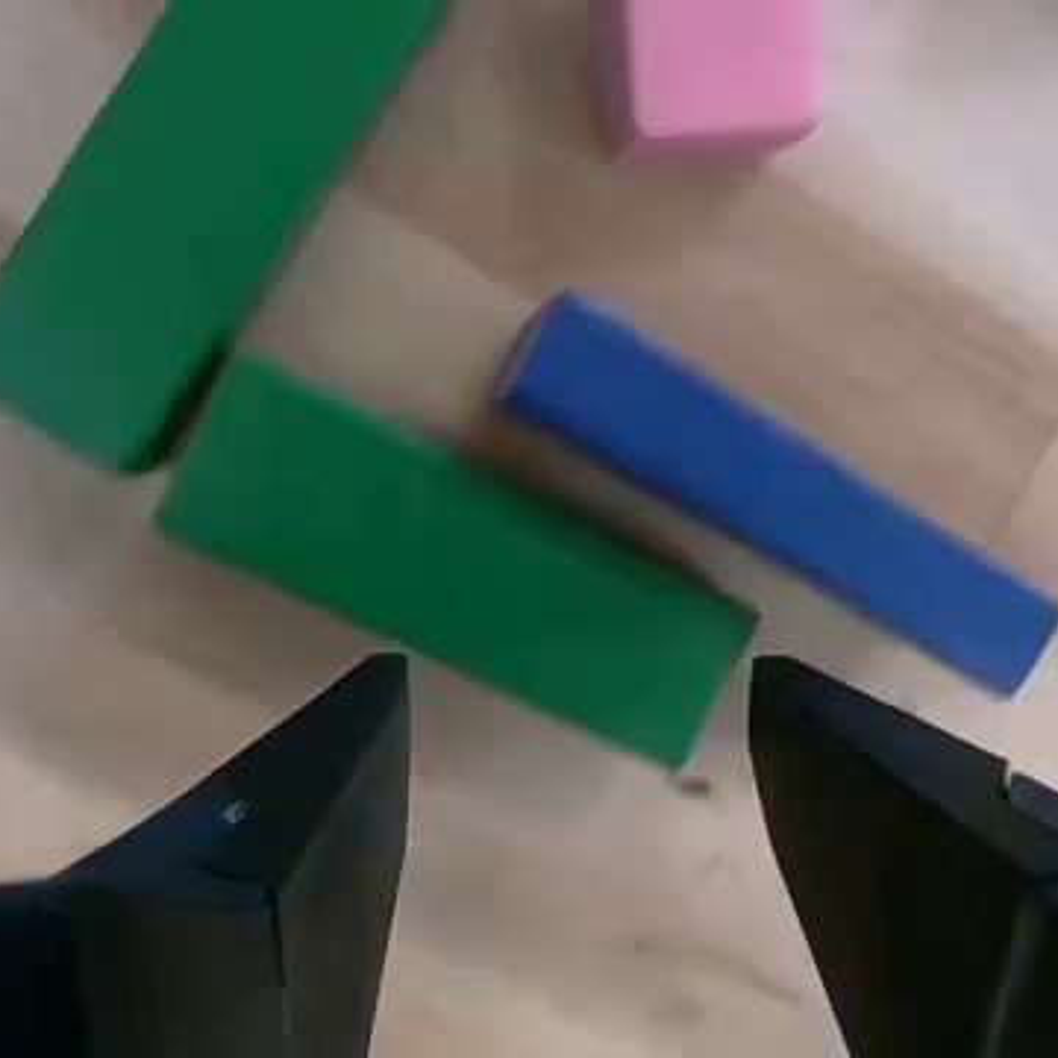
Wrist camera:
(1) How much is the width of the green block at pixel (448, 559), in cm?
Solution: 2.6 centimetres or so.
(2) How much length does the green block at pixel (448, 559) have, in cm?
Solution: Roughly 7.7 centimetres at its longest.
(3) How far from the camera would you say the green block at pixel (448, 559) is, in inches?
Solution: 4.9 inches from the camera.
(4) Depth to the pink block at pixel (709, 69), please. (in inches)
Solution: About 4.9 inches from the camera.
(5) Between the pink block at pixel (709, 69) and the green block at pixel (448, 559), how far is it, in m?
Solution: Looks like 0.073 metres.
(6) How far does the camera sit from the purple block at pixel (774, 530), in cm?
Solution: 12.5 centimetres, roughly.
